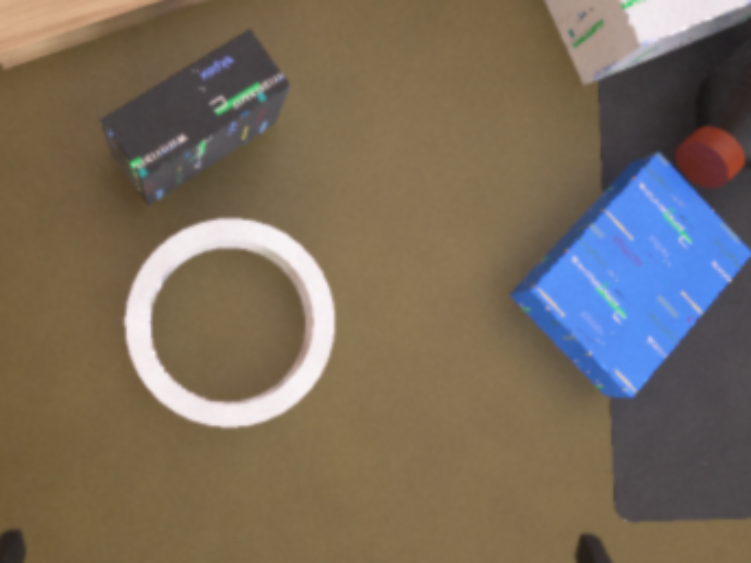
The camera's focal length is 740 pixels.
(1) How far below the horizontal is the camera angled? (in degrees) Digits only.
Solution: 74
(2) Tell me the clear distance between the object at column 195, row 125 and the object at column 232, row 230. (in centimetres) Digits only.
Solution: 2
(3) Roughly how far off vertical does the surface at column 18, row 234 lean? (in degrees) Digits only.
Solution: 90
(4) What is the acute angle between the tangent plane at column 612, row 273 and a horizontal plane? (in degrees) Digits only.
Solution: 0
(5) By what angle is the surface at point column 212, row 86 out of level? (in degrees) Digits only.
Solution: 0
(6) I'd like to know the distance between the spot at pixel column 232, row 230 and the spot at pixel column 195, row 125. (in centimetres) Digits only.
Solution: 5
